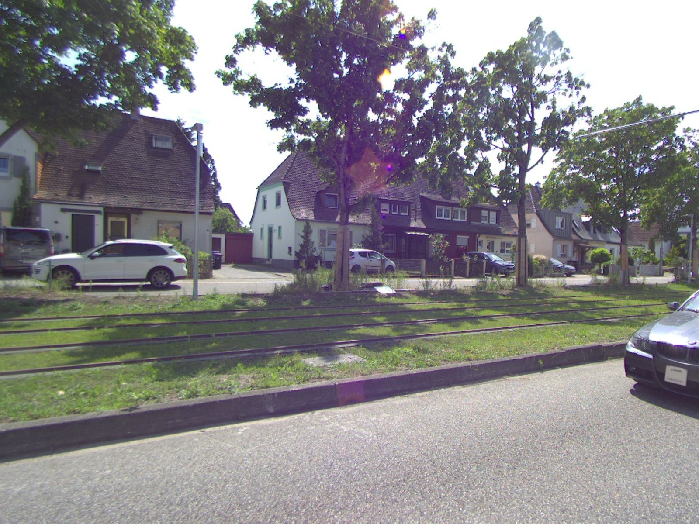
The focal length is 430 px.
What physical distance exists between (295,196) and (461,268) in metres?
12.6

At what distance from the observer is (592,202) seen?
28.9m

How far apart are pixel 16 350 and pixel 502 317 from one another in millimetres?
9574

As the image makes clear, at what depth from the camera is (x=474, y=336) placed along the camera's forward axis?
8144mm

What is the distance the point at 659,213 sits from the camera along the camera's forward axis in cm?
3026

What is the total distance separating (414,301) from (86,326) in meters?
8.78

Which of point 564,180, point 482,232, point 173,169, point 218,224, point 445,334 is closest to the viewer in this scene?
point 445,334

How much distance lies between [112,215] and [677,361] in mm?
26416

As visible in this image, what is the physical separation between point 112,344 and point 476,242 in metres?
35.2

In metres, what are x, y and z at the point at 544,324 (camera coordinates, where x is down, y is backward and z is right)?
(1.40, -9.68, 4.51)

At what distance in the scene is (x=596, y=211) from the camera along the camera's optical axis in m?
25.3

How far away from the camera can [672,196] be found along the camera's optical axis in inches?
1212

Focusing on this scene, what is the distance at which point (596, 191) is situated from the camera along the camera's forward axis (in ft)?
84.8

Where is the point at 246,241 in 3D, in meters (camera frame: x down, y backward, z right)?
(-1.67, -37.10, -8.66)

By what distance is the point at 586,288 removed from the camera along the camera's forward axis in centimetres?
2057

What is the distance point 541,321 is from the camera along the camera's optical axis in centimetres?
998

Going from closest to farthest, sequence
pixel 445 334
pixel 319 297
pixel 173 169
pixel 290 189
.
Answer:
pixel 445 334, pixel 319 297, pixel 173 169, pixel 290 189

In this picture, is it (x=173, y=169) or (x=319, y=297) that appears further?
(x=173, y=169)

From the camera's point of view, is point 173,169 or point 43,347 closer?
point 43,347

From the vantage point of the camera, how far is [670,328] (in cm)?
499

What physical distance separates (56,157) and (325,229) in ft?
51.9

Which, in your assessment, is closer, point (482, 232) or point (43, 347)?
point (43, 347)

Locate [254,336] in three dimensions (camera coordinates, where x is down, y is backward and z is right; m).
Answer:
(1.28, -7.87, -1.69)
